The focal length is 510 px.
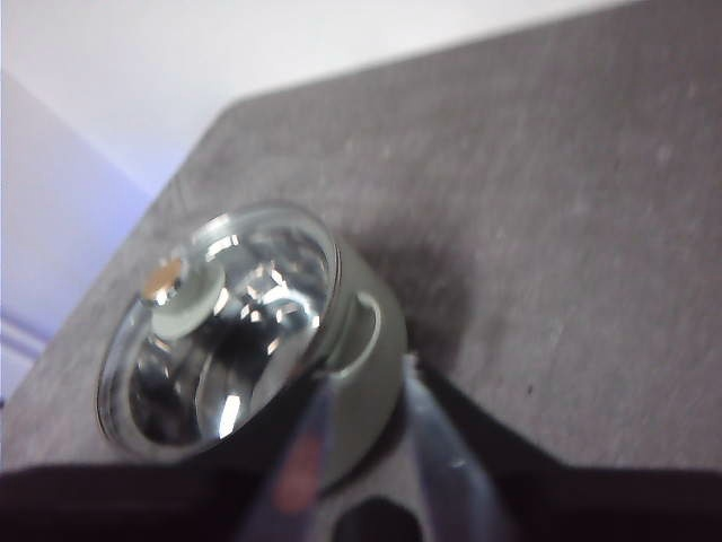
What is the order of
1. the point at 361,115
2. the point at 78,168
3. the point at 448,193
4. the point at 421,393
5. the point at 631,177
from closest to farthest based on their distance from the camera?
the point at 421,393 < the point at 631,177 < the point at 448,193 < the point at 361,115 < the point at 78,168

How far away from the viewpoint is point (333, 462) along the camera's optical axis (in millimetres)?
387

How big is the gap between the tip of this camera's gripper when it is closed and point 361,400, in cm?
25.2

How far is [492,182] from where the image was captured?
1.774 ft

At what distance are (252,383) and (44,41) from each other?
41.42 inches

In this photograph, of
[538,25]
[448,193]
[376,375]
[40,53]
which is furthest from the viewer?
[40,53]

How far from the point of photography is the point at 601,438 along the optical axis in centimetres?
34.8

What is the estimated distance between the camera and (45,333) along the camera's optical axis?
4.344 ft

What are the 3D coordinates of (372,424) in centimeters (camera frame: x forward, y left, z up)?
(39.7, -0.2, -12.1)

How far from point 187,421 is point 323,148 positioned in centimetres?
44.3

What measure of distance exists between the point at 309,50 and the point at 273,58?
85mm

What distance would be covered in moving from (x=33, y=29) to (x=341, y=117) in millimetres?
799

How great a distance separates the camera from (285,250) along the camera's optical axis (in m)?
0.481

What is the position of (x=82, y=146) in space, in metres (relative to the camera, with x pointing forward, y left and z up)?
(1.317, 0.739, 0.317)

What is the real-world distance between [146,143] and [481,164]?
1.085 meters

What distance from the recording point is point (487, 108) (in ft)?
2.017

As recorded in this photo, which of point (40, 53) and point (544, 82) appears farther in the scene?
point (40, 53)

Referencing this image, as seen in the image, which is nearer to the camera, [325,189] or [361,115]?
[325,189]

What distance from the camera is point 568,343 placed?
15.70 inches

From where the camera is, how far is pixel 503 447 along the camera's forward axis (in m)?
0.086

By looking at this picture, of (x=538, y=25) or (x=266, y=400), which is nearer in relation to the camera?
(x=266, y=400)

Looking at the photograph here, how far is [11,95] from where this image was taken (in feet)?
3.894

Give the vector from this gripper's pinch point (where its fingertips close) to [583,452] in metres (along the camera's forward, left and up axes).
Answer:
(0.216, -0.146, -0.099)

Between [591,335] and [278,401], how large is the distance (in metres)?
0.348

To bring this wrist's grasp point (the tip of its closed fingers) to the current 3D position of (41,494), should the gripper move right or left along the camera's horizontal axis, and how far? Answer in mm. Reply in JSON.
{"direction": "left", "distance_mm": 34}

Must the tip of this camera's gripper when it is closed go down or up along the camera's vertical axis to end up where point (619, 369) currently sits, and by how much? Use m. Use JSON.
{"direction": "down", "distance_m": 0.047}

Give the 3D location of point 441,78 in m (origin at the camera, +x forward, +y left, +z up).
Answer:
(0.709, -0.100, 0.265)
